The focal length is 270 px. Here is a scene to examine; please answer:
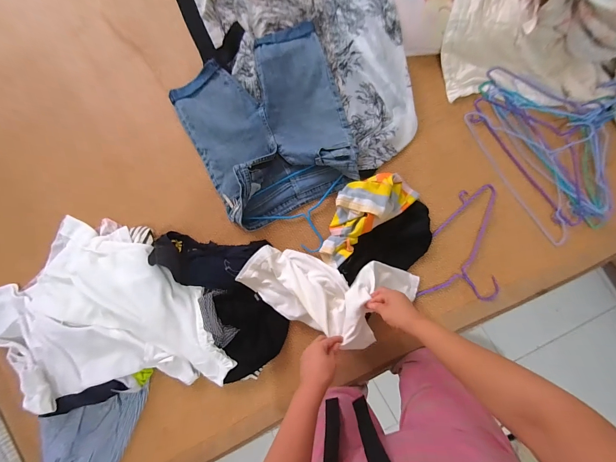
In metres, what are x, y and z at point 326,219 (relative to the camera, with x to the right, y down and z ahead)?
(0.049, -0.031, 0.742)

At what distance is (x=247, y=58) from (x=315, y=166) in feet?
1.145

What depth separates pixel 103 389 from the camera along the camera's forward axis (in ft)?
2.391

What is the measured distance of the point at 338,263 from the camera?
70.3 cm

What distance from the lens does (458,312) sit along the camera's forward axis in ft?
2.263

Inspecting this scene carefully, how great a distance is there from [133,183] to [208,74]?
37.5cm

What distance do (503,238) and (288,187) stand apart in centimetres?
55.9

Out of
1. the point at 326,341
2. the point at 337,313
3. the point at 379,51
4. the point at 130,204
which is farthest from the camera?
the point at 130,204

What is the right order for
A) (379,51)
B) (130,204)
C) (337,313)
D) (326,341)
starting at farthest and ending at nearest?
1. (130,204)
2. (379,51)
3. (337,313)
4. (326,341)

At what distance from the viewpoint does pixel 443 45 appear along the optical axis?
0.688 metres

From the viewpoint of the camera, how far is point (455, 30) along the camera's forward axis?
2.189ft

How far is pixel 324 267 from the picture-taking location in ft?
2.303

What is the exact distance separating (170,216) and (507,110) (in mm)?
938

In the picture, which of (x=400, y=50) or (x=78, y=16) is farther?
(x=78, y=16)

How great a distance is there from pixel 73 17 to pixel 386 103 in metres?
0.941

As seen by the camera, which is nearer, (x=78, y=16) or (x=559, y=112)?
(x=559, y=112)

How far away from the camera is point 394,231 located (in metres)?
0.711

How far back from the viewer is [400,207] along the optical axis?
701 millimetres

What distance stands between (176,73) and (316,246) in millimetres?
636

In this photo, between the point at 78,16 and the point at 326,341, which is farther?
the point at 78,16

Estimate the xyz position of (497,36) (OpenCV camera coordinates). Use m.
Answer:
(0.458, -0.471, 0.665)

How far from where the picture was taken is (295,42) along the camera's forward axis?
2.437 ft

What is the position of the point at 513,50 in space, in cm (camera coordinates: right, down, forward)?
(49.8, -43.7, 66.6)
